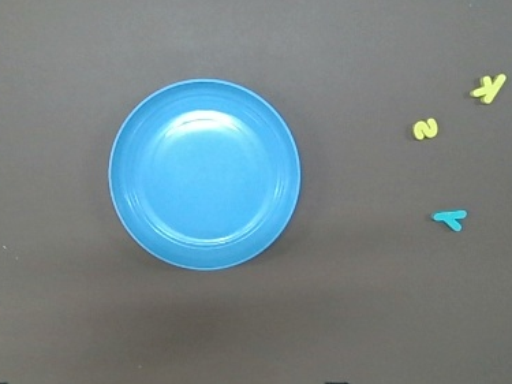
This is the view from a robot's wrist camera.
Measure the width of the blue plate at (205, 175) from the image. Answer in cm. A rough figure will do.
20

Where along the depth axis is the blue plate at (205, 175), counting from the camera (cm)? A rough figure will do.
56

